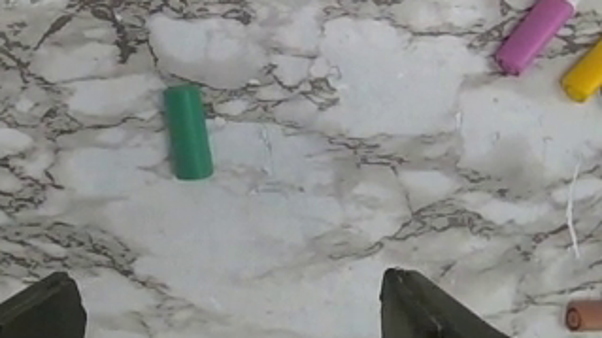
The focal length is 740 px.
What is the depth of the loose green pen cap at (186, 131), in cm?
24.4
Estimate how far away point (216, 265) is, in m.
0.260
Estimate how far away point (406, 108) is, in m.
0.268
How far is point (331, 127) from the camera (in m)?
0.262
